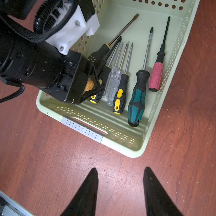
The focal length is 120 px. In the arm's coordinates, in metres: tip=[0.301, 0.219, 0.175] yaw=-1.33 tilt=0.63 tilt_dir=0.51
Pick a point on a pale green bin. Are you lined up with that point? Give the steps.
Pale green bin: at (123, 142)
Where the gripper would land if it went straight down: (135, 153)
Error right in the image ≈ -0.022 m
Error up in the image ≈ 0.013 m
Image right, in the arm's axes = (cos(yaw), sin(yaw)) = (cos(-1.33), sin(-1.33)) = (0.238, -0.971)
Image up, in the arm's axes = (-sin(yaw), cos(yaw)) = (0.971, 0.238)
Move = error right × image right + error up × image up = -0.022 × (0.238, -0.971) + 0.013 × (0.971, 0.238) = (0.007, 0.024) m
Goal = tip + move = (0.301, 0.219) + (0.007, 0.024) = (0.308, 0.243) m
Distance to move = √(0.007² + 0.024²) = 0.025 m
Lined up (within 0.02 m)? 0.025 ≥ 0.02, so no
